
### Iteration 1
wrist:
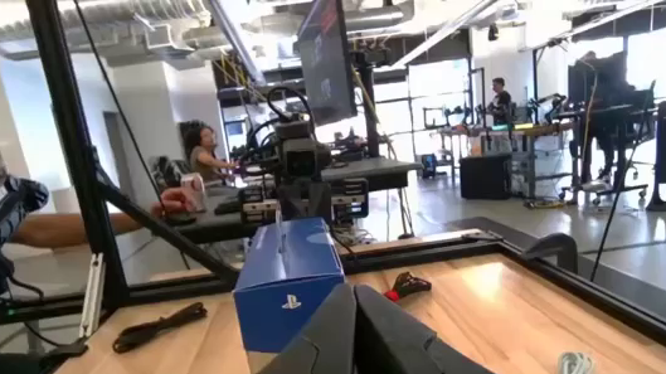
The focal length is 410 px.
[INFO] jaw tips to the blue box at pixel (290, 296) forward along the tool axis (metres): 0.110
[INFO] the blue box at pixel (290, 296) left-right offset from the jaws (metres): left by 0.026

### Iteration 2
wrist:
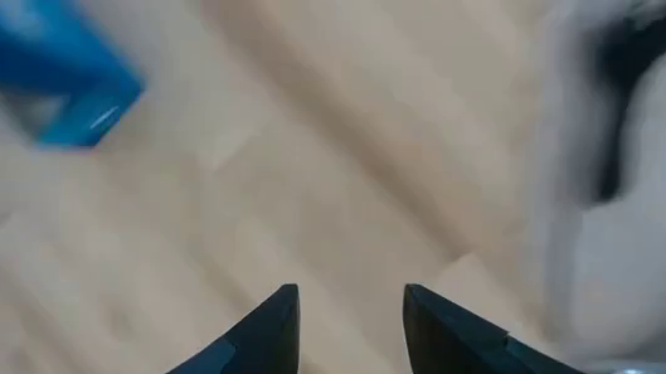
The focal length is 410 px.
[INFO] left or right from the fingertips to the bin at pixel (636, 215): right
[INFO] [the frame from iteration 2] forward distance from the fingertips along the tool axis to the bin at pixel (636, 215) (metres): 0.138
